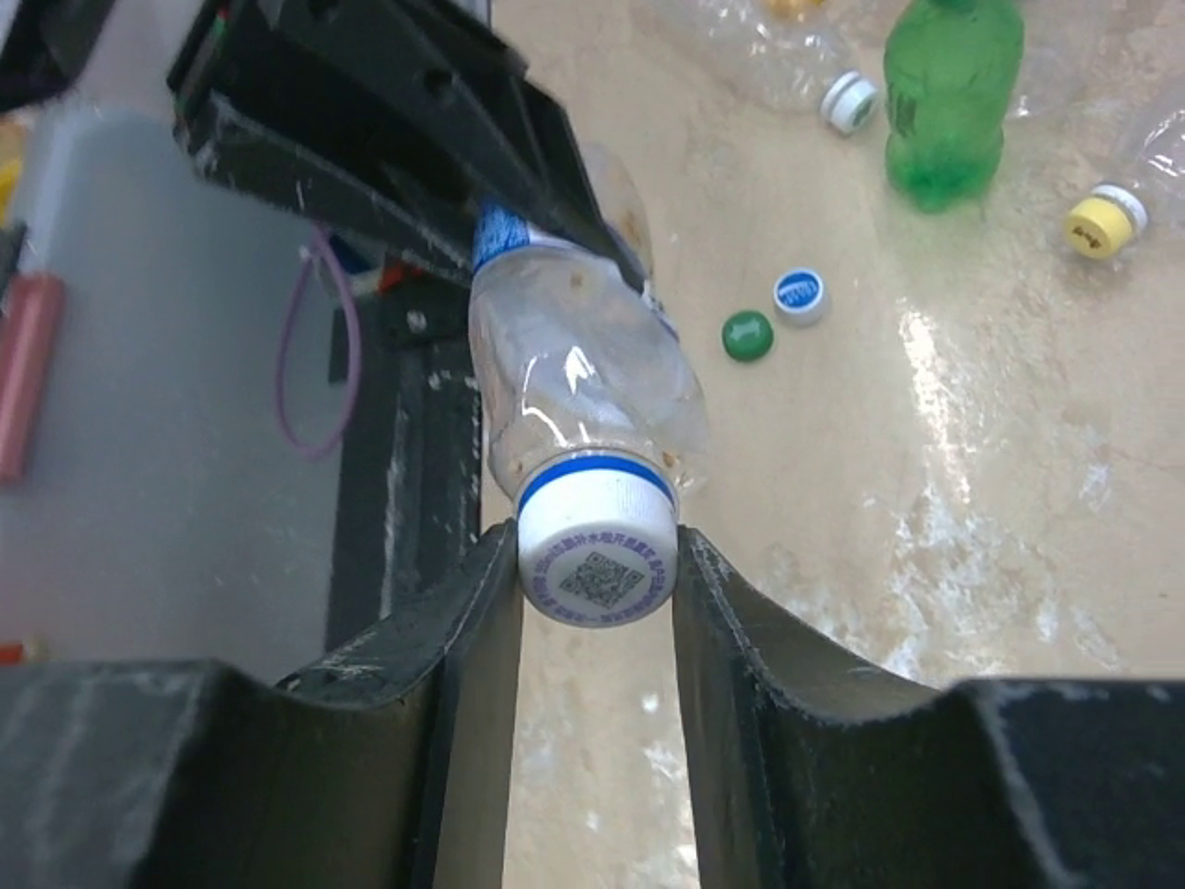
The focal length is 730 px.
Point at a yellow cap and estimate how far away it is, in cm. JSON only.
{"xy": [1100, 230], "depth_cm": 35.1}
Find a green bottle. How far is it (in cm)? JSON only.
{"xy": [952, 50], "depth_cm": 32.3}
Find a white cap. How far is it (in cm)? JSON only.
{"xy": [598, 513], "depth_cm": 12.4}
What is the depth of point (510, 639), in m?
0.120
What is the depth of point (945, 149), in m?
0.374
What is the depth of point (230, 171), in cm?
18.9
